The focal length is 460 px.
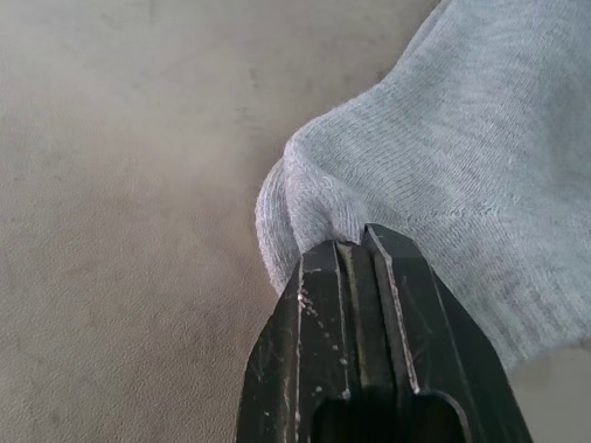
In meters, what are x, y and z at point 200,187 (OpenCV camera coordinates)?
(-0.023, -0.008, 0.114)

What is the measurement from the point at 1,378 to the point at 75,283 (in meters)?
0.022

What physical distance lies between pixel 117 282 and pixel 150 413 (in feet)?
0.092

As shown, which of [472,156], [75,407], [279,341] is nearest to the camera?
[279,341]

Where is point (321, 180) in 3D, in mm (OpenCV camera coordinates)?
(6, -9, 103)

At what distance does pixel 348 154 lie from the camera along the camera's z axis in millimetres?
114

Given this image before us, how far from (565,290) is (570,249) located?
0.014 meters

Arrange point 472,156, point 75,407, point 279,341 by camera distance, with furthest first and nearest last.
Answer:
point 472,156 > point 75,407 > point 279,341

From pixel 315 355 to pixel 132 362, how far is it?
4.9cm

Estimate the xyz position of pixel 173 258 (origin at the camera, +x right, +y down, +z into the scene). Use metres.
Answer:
(-0.027, 0.008, 0.104)

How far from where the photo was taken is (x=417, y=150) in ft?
0.392

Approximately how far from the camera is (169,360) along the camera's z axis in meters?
0.093

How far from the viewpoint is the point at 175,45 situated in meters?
0.140

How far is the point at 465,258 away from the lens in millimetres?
102

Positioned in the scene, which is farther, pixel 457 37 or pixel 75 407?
pixel 457 37

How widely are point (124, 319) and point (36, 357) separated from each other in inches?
0.67

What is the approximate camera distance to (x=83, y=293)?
0.317 feet

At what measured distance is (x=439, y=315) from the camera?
64 millimetres

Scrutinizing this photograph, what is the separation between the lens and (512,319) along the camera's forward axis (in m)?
0.094

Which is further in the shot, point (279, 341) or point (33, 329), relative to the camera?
point (33, 329)

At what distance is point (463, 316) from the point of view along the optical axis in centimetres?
6.4

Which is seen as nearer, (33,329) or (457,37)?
(33,329)
